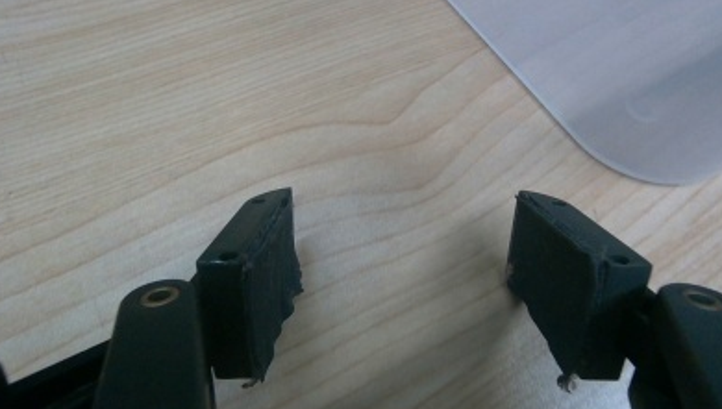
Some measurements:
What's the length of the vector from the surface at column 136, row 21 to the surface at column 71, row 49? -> 1.0 inches
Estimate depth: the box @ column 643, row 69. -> 5.4 inches
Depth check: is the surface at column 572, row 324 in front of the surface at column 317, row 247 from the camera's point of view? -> Yes
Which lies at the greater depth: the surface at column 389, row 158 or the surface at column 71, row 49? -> The surface at column 71, row 49
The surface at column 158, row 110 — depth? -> 5.3 inches
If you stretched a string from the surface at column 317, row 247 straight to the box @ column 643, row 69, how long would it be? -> 5.0 inches
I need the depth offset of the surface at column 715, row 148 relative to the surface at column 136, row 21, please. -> -1.3 inches
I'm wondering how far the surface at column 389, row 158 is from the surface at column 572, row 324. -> 2.8 inches
